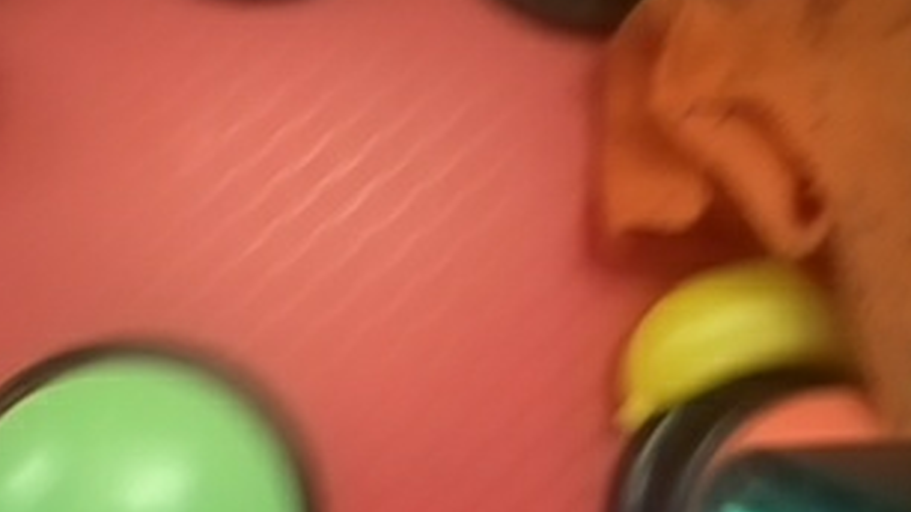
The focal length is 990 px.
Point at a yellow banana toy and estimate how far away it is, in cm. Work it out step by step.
Pixel: (742, 320)
Opposite edges: (702, 276), (732, 379)
Size in pixels = sqrt((732 - 702)^2 + (379 - 276)^2) = 107 px
Actual size ≈ 2.5 cm
Depth = focal length * actual size / size in pixels = 990 * 2.5 / 107 = 23.1 cm
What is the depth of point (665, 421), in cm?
23.2
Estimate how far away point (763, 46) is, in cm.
23.1
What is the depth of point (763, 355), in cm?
22.7
